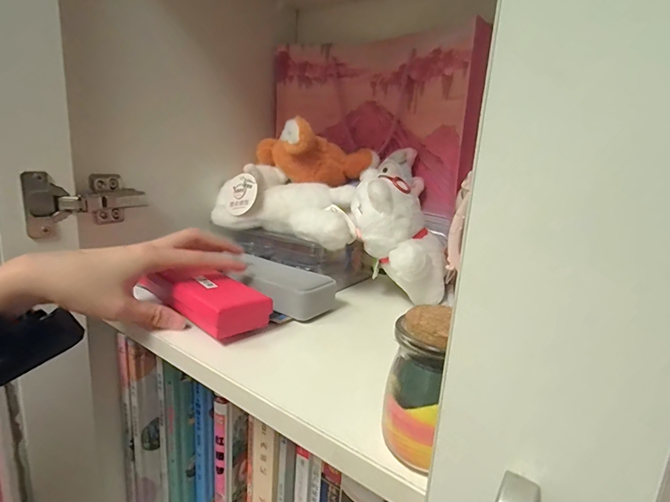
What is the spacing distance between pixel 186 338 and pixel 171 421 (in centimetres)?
20.2

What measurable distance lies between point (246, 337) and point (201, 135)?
439 millimetres

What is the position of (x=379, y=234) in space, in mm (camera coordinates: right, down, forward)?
(44, -17, 388)

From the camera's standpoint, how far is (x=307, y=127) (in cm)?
43.8

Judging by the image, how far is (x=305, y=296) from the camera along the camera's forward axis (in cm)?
36.1

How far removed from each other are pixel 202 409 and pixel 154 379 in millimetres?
68

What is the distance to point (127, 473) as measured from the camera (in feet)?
1.59

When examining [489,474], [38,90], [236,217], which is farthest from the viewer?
[38,90]

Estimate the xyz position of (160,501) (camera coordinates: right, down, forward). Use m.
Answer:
(-0.225, 0.324, 0.507)

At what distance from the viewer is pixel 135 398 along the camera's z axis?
45.6 cm

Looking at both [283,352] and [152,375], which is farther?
[152,375]

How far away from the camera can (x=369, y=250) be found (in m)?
0.41

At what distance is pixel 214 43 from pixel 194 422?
0.51 meters

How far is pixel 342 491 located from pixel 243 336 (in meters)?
0.23

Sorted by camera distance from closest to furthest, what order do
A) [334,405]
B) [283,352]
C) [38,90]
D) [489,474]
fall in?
1. [489,474]
2. [334,405]
3. [283,352]
4. [38,90]

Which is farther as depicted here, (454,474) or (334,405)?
(334,405)

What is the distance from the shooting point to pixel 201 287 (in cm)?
34.7

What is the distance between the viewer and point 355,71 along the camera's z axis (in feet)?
1.70

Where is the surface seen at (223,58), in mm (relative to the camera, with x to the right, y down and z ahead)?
(-165, -286, 582)

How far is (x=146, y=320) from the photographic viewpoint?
0.33 metres

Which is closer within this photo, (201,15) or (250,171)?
(250,171)

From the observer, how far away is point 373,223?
38.6cm

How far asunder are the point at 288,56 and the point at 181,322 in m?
0.39
